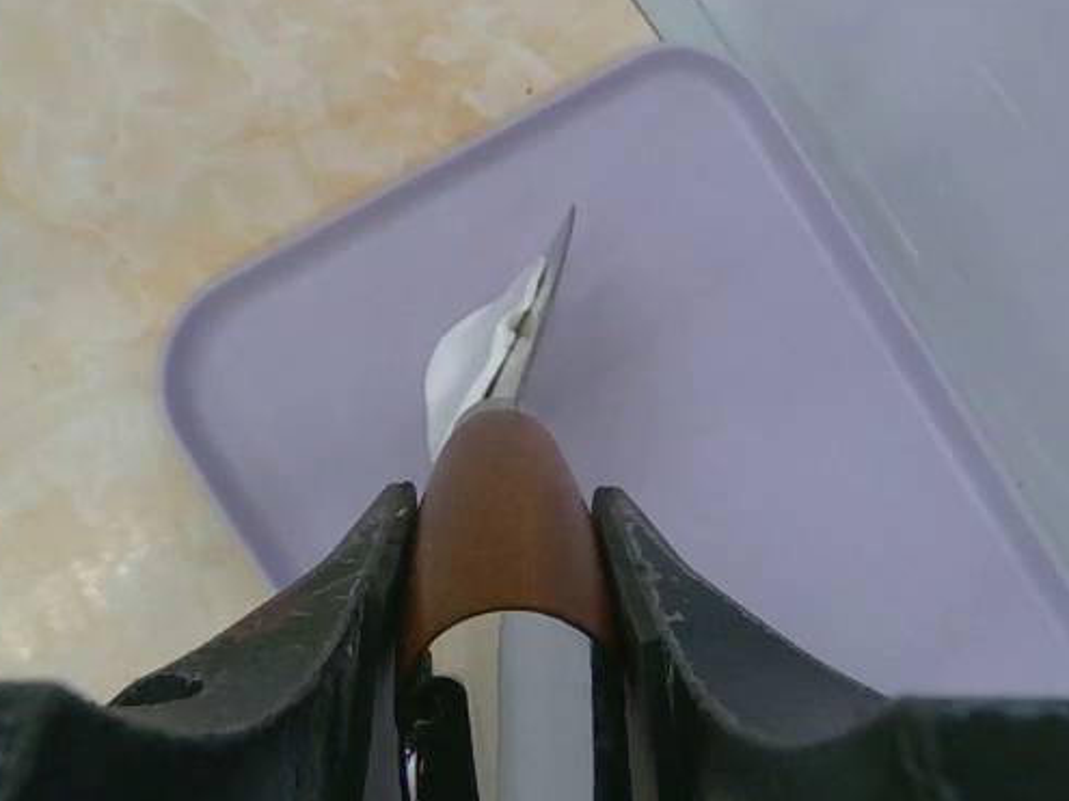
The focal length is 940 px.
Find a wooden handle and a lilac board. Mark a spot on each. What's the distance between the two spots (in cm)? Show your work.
Wooden handle: at (502, 553), depth ~ 10.9 cm
Lilac board: at (737, 394), depth ~ 30.9 cm
Gap in the image plane ~ 7.2 cm
Depth gap = 30.9 - 10.9 = 20.0 cm
Total distance = sqrt(gap in the image plane**2 + depth gap**2) = sqrt(7.2**2 + 20.0**2) = 21.3 cm
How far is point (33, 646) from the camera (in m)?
0.251
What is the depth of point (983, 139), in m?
0.290
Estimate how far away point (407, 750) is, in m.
0.089
